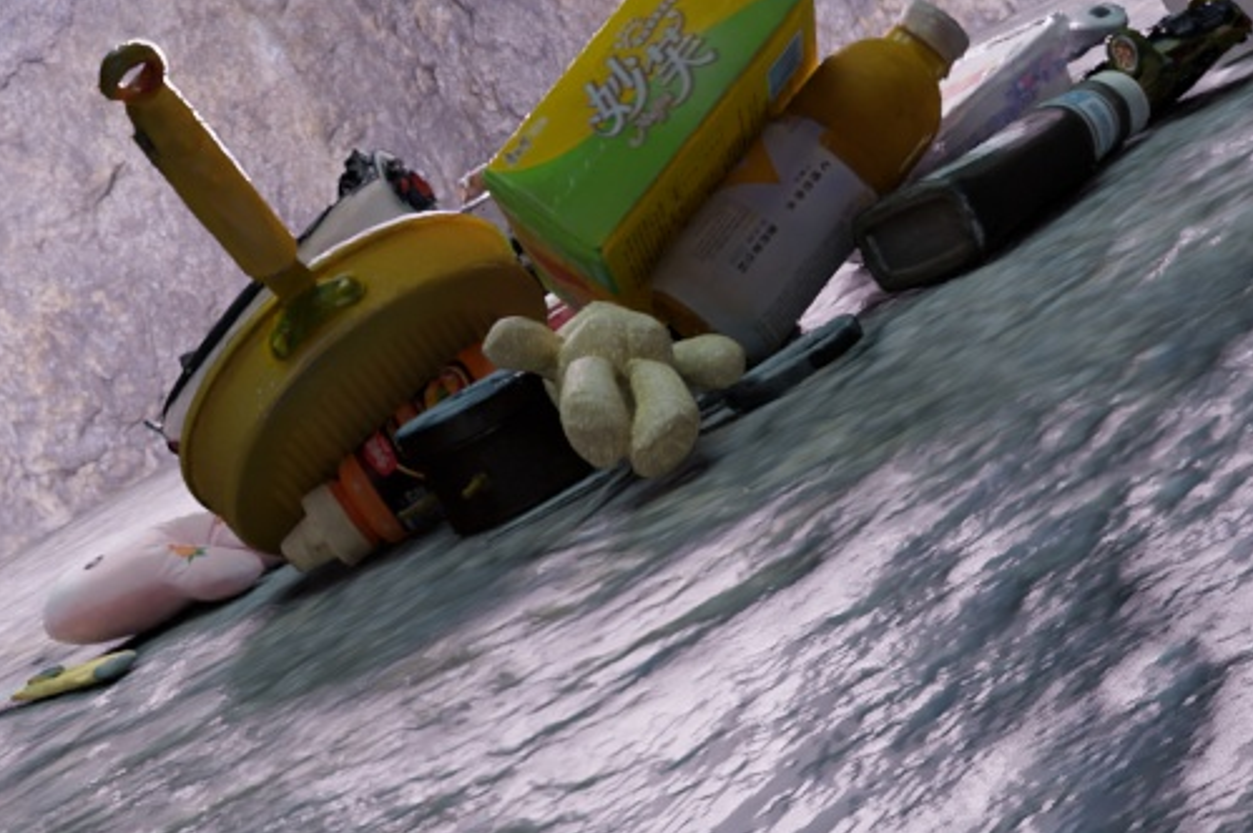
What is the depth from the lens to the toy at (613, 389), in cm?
90.7
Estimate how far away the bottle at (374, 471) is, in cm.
109.4
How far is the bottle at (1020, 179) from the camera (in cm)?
106.4
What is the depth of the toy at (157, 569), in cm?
128.2
